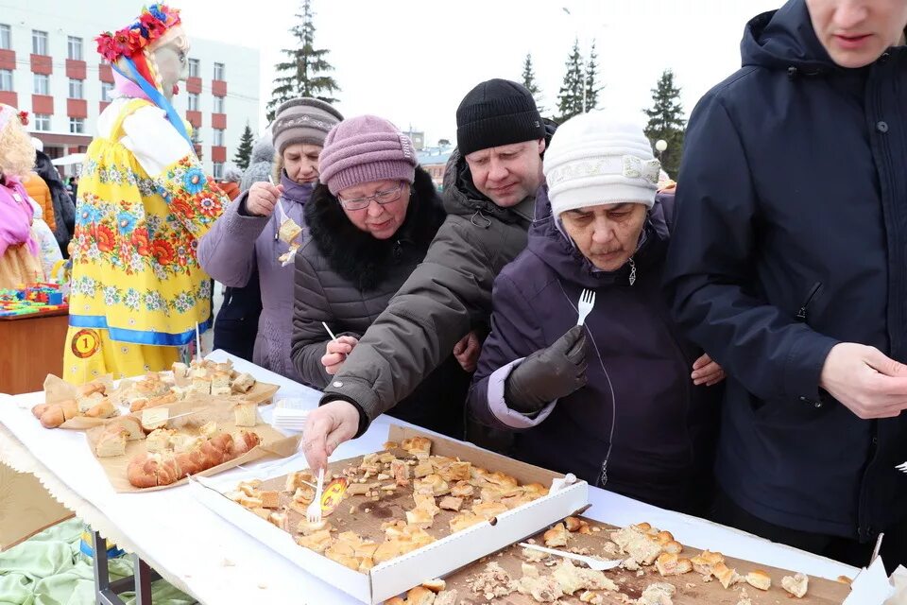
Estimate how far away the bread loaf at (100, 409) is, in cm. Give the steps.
Opposite edges: (85, 412), (116, 412)
True size ≈ 9.0 cm
Apparent size = 116 − 85 = 31 px
Focal length ≈ 690 px
Depth = focal length × true size ÷ apparent size = 690 × 9.0 ÷ 31 = 200.3 cm
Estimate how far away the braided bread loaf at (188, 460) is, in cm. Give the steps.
Opposite edges: (127, 475), (260, 441)
True size ≈ 32.4 cm
Apparent size = √((260 − 127)² + (475 − 441)²) = 137 px
Depth = focal length × true size ÷ apparent size = 690 × 32.4 ÷ 137 = 163.2 cm
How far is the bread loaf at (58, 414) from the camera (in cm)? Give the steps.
Opposite edges: (34, 416), (78, 409)
True size ≈ 12.4 cm
Apparent size = √((78 − 34)² + (416 − 409)²) = 45 px
Depth = focal length × true size ÷ apparent size = 690 × 12.4 ÷ 45 = 190.1 cm
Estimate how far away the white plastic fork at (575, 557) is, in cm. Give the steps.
Opposite edges: (520, 545), (622, 564)
True size ≈ 17.8 cm
Apparent size = √((622 − 520)² + (564 − 545)²) = 104 px
Depth = focal length × true size ÷ apparent size = 690 × 17.8 ÷ 104 = 118.1 cm
